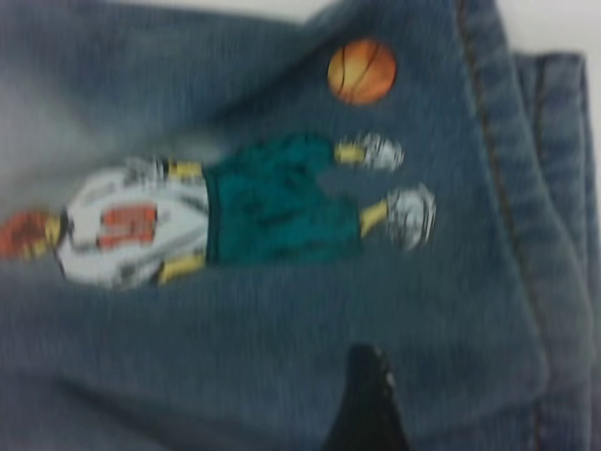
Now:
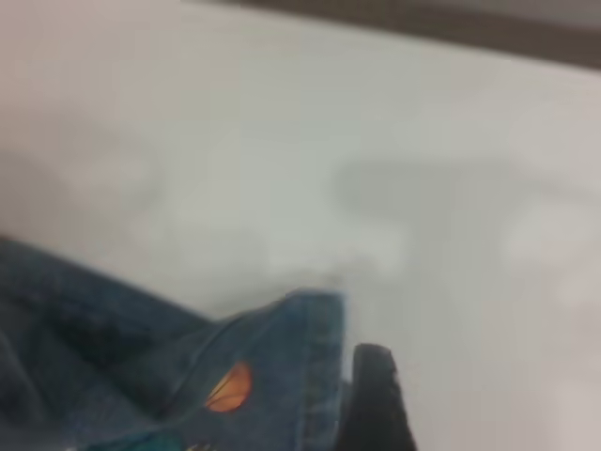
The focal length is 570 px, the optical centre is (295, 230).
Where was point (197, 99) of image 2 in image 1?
out of view
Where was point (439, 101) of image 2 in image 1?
out of view
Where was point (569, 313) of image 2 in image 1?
out of view
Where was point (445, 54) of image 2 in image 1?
out of view
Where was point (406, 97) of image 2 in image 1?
out of view
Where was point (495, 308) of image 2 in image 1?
out of view
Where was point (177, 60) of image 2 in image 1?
out of view
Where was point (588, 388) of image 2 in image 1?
out of view
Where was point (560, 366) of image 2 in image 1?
out of view
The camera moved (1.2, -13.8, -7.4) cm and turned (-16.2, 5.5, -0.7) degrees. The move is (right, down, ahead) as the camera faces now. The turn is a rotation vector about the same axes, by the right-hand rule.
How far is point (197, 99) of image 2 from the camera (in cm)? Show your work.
In image 1: out of view, so can't triangulate
Depth by eye ≈ 30.2 cm
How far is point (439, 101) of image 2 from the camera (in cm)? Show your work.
In image 1: out of view, so can't triangulate
Depth by eye ≈ 30.3 cm
